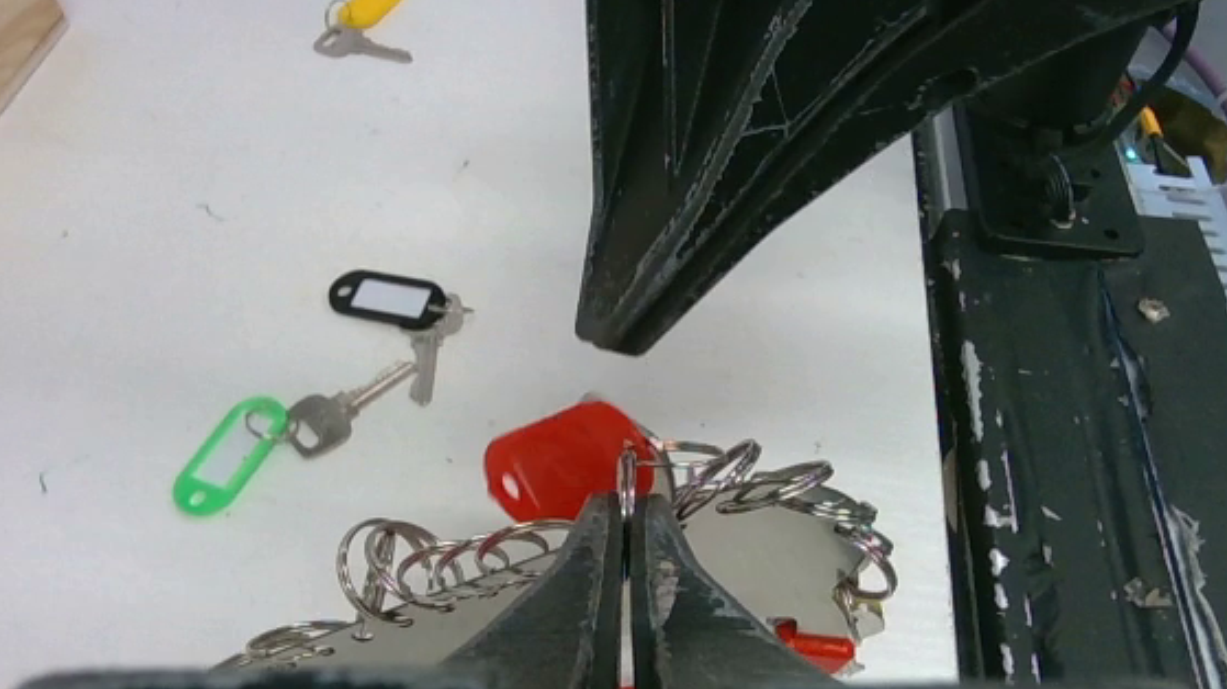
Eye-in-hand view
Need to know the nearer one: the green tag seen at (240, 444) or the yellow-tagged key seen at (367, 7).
the green tag

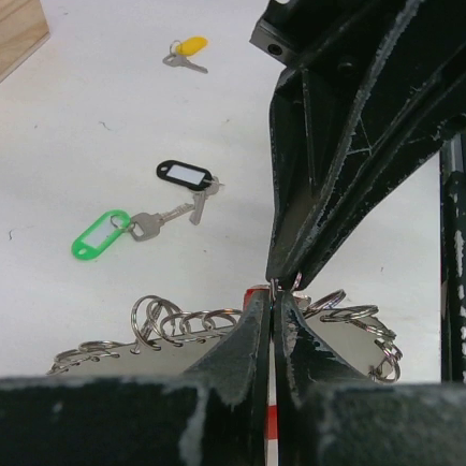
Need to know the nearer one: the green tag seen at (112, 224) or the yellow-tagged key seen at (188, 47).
the green tag

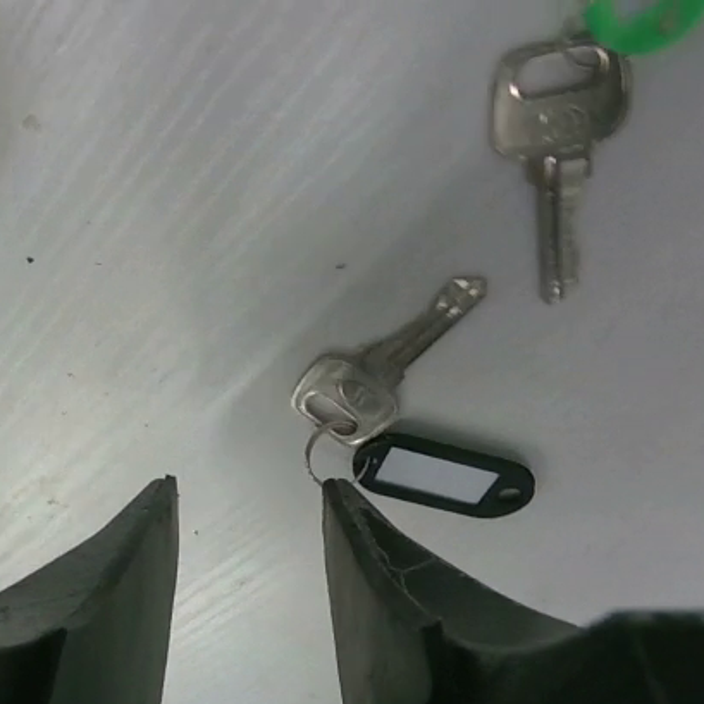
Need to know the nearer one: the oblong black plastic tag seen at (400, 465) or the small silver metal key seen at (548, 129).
the small silver metal key

